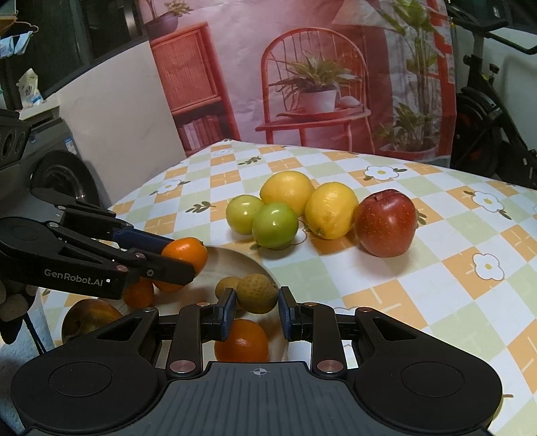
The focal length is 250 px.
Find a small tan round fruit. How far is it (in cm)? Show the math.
Location: (256, 291)
Edges: (241, 279), (272, 309)
Span in pixels = √((272 − 241)² + (309 − 279)²) = 43 px
True span ≈ 2.6 cm
Depth = focal length × true span ÷ span in pixels = 250 × 2.6 ÷ 43 = 15.1 cm
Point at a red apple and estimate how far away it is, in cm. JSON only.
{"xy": [386, 215], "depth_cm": 18.7}
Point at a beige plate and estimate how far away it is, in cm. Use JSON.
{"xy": [224, 262], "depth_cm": 23.8}
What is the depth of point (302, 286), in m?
0.22
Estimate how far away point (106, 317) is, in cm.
16.2
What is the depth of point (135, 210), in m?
0.42
